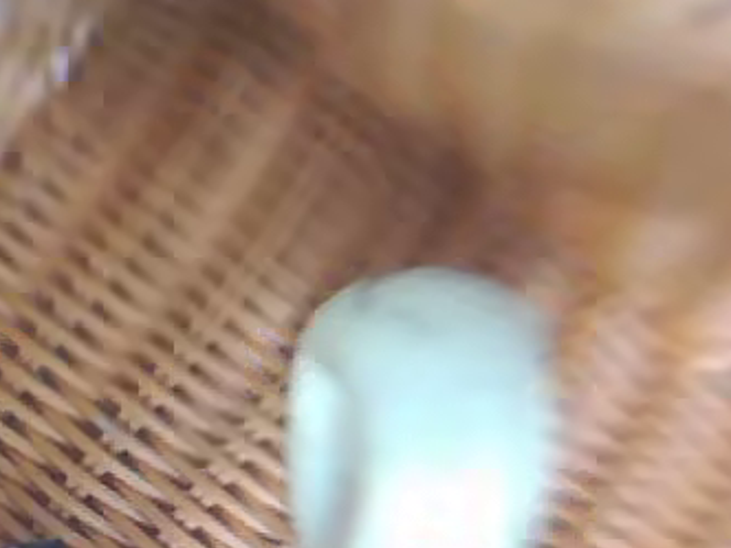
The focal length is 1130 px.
How far off is the point at (679, 513) from whoever took this picture? Use a full sentence.
Along the camera's viewing axis, the point at (679, 513) is 295 millimeters out.
I'd like to know the distance between the point at (663, 434) and the point at (247, 256). Use a full sentence.
The point at (663, 434) and the point at (247, 256) sit about 123 millimeters from each other.
Is the point at (234, 311) at less than 100 millimeters from the camera? (yes/no)
No.
i need the depth for the point at (602, 355)
Use a full sentence.
The z-distance from the camera to the point at (602, 355) is 306 millimeters.
Taking depth into account, what's the distance between the point at (234, 311) and the point at (602, 355)? Use a full sentence.
The direct distance between the point at (234, 311) and the point at (602, 355) works out to 101 millimeters.
Less than 410 millimeters between the lens and the point at (247, 256)? (yes/no)
Yes.
Please compute the straight-line distance between the point at (382, 194) and the point at (679, 513). Use a full sentence.
The point at (382, 194) and the point at (679, 513) sit about 120 millimeters from each other.
what is distance of the point at (157, 375) to the camera
Use a full sentence.
In this image, the depth of the point at (157, 375) is roughly 302 millimeters.
